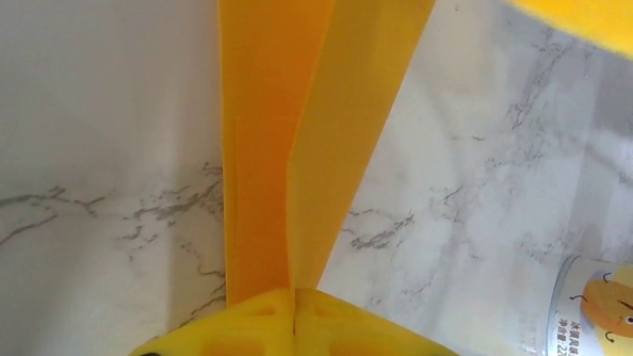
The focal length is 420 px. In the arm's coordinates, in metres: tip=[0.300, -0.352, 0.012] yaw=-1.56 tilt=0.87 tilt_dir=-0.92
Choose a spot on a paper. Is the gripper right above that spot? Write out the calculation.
Paper: pixel (303, 86)
Where the gripper would land: (287, 308)
Error right in the picture ≈ 0.000 m
Error up in the picture ≈ 0.050 m
Picture right, in the arm's axes = (cos(yaw), sin(yaw)) = (cos(-1.56), sin(-1.56)) = (0.011, -1.000)
Picture up, in the arm's axes = (-sin(yaw), cos(yaw)) = (1.000, 0.011)
Move = error right * picture right + error up * picture up = 0.000 * (0.011, -1.000) + 0.050 * (1.000, 0.011) = (0.050, 0.001) m
Goal = tip + move = (0.300, -0.352) + (0.050, 0.001) = (0.350, -0.351) m
Length of the move = sqrt(0.050^2 + 0.001^2) = 0.050 m
Lined up (within 0.02 m)? 0.050 >= 0.02, so no
